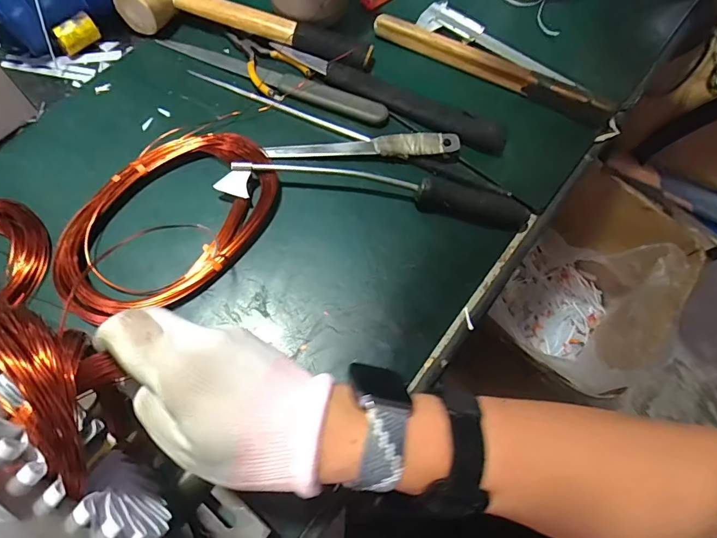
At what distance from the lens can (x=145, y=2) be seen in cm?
44.0

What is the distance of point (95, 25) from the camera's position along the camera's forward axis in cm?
46.7

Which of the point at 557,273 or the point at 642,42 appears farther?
the point at 557,273

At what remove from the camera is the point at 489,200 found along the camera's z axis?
1.318 feet

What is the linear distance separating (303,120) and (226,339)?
0.983 feet

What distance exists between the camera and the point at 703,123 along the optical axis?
0.764 meters

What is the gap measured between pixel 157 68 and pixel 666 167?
86.3cm

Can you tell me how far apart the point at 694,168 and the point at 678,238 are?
0.429 feet

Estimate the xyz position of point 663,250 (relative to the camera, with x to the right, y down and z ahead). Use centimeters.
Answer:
(54.1, -3.3, 82.7)

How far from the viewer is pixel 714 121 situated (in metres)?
0.761

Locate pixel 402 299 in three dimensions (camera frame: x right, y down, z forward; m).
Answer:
(0.037, 0.027, 0.376)

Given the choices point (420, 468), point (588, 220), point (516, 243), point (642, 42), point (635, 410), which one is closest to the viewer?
point (420, 468)

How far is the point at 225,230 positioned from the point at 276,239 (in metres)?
0.048

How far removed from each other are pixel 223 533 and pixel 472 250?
11.71 inches

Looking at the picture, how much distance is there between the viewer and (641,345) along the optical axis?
721 millimetres

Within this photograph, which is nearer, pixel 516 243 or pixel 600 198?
pixel 516 243

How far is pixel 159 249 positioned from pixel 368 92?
0.859 feet

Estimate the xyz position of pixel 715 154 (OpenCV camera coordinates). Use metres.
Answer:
(0.593, -0.192, 0.784)

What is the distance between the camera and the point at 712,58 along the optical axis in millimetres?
804

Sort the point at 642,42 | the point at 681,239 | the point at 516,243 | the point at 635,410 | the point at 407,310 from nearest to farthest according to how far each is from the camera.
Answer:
the point at 407,310
the point at 516,243
the point at 642,42
the point at 681,239
the point at 635,410

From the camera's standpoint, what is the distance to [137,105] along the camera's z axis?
17.23 inches

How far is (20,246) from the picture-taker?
1.163ft

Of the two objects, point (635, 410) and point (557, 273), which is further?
point (635, 410)
